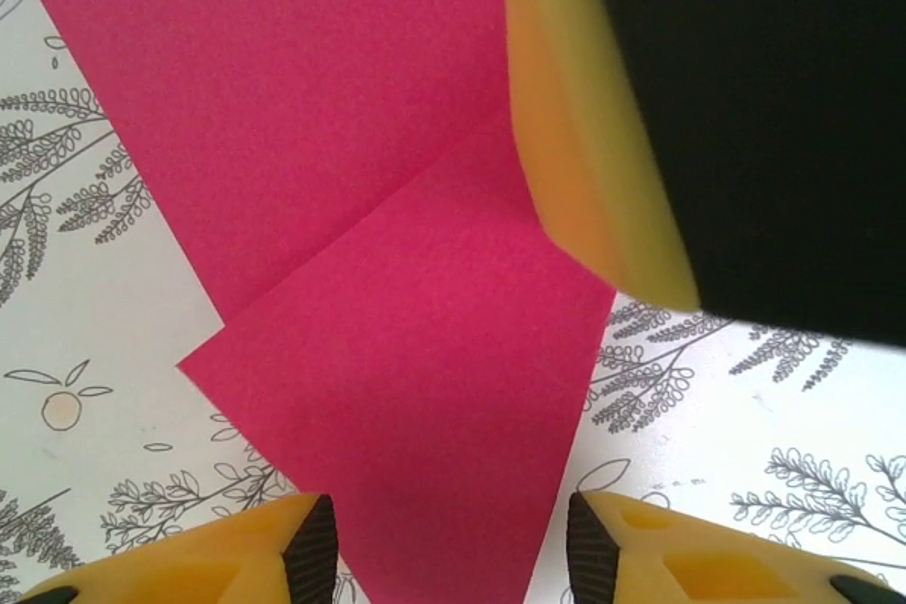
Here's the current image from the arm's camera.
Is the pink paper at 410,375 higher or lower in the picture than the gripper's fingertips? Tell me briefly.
In the picture, the pink paper at 410,375 appears higher than the gripper's fingertips.
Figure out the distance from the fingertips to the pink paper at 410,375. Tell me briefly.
The straight-line distance between the gripper tips and the pink paper at 410,375 is 1.2 inches.
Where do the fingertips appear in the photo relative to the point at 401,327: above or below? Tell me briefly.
In the photo, the fingertips are below the point at 401,327.
